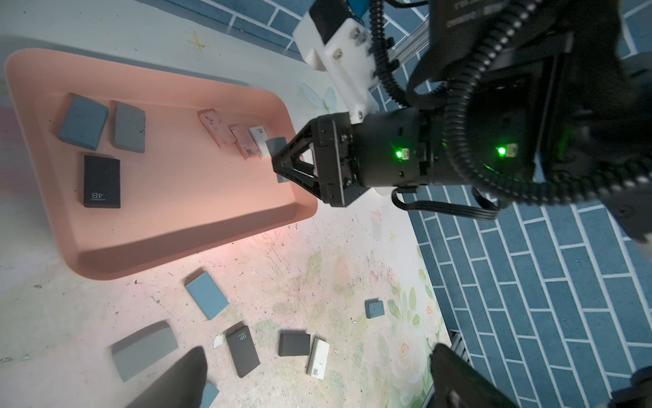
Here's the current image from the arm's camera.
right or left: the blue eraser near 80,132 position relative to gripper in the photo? left
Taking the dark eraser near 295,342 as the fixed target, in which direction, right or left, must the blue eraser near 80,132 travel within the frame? right
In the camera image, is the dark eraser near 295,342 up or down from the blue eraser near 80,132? down
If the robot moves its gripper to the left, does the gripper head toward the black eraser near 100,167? yep
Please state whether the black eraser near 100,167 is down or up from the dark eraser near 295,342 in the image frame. up
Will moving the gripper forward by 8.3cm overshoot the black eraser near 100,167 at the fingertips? nope
